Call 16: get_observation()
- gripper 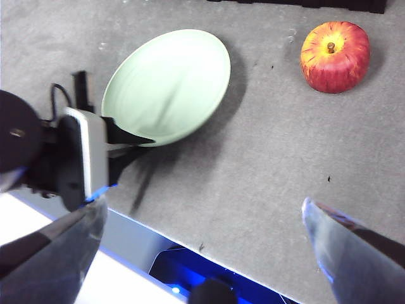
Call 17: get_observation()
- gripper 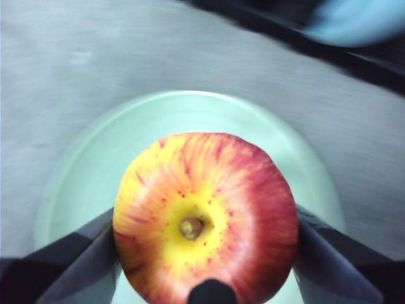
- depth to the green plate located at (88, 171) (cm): 24.2
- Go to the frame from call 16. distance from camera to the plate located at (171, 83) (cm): 43.2
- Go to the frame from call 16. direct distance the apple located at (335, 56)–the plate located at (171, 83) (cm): 23.2
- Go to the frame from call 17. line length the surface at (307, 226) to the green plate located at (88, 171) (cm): 19.5
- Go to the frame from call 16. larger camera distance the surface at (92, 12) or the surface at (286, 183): surface at (92, 12)
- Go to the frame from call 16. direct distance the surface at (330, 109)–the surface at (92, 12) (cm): 49.2
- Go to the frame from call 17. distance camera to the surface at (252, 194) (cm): 8.9
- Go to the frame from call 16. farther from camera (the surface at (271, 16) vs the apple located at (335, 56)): surface at (271, 16)
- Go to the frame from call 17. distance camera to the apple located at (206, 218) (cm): 9.1
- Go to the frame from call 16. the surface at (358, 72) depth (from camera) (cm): 29.0
